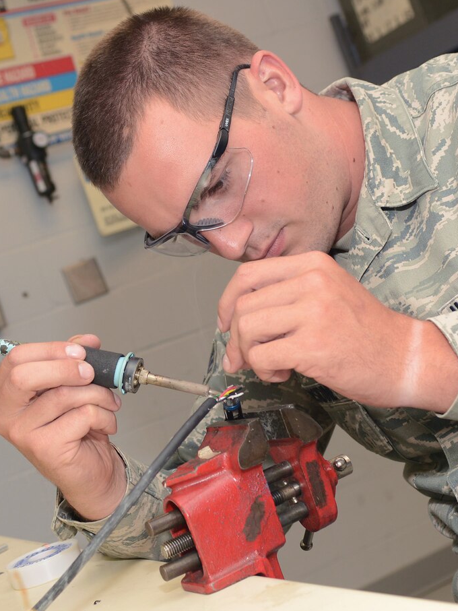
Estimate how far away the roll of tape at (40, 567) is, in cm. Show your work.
Endpoints: (9, 576), (81, 549)
Real size ≈ 10.0 cm
Apparent size = √((81 - 9)² + (576 - 549)²) = 77 px
Focal length ≈ 960 px
Depth = focal length × real size / apparent size = 960 × 10.0 / 77 = 124.7 cm
